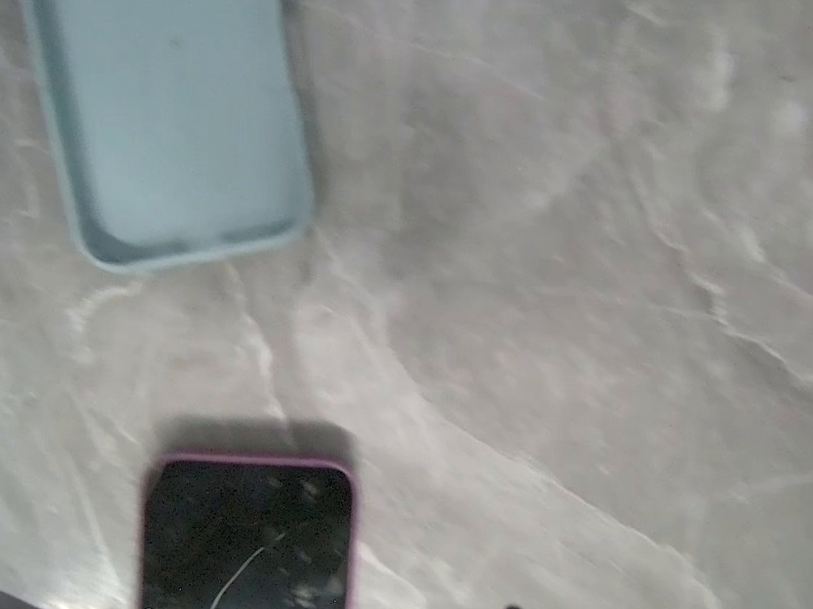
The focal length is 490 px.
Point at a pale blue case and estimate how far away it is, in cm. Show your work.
Pixel: (165, 84)
Edges: (40, 96), (291, 54)
Apparent size = √((291 − 40)² + (96 − 54)²) = 254 px
True size ≈ 8.0 cm
Depth = focal length × true size / apparent size = 490 × 8.0 / 254 = 15.4 cm
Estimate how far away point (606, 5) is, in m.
0.169
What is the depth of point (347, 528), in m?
0.164
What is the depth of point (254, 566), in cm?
16.3
